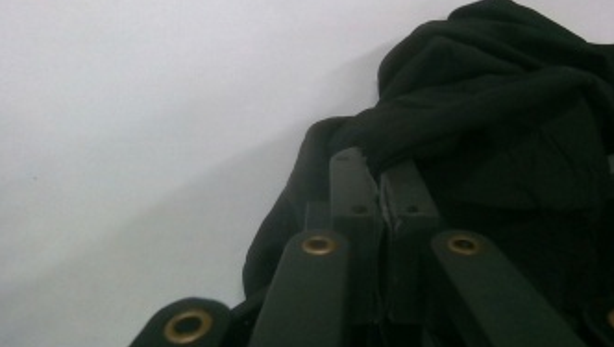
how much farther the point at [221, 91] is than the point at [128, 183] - 1.5 inches
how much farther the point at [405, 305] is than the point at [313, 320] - 1.0 inches
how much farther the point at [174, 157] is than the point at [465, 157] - 2.3 inches
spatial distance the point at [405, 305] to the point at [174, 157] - 5.7 inches
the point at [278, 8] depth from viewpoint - 10.7 inches
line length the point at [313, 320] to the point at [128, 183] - 6.0 inches
